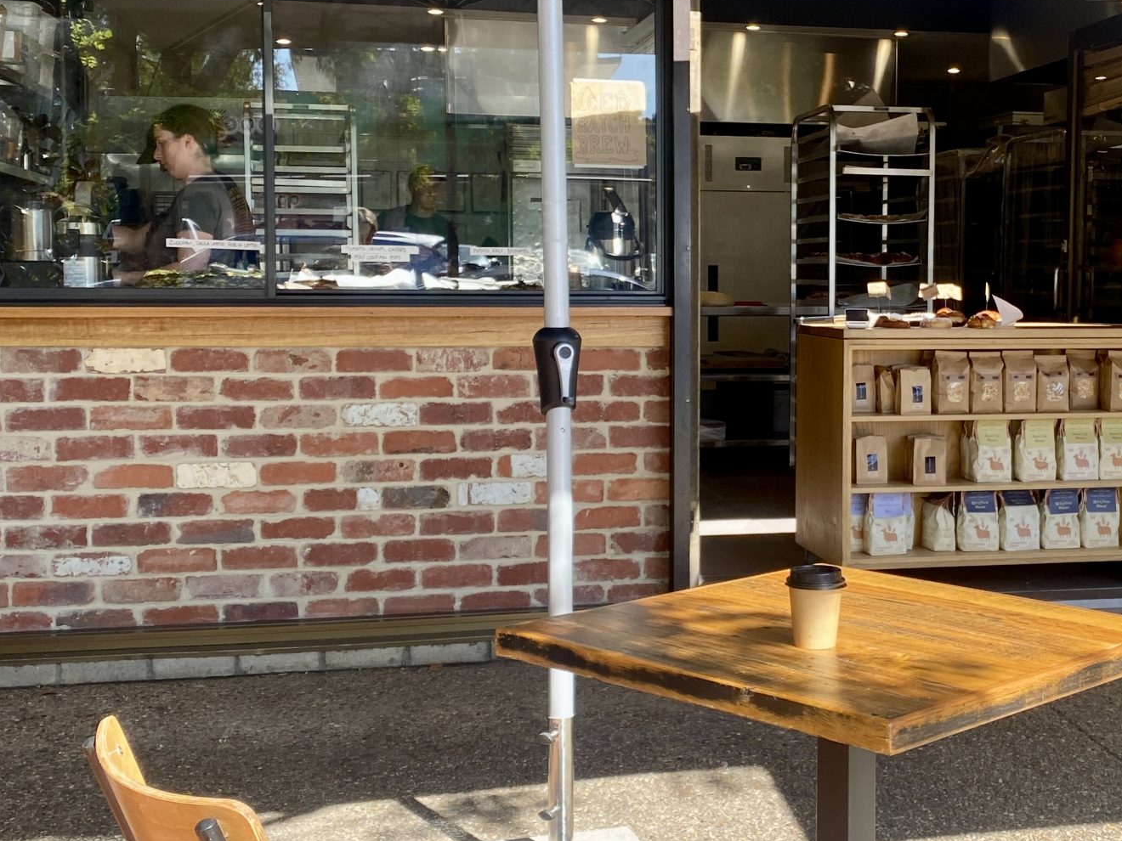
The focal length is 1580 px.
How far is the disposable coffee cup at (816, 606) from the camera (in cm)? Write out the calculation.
Opposite edges: (815, 563), (815, 650)
Physical size ≈ 14.5 cm
Size in the image = 650 - 563 = 87 px
Depth = focal length * physical size / size in the image = 1580 * 14.5 / 87 = 263.3 cm
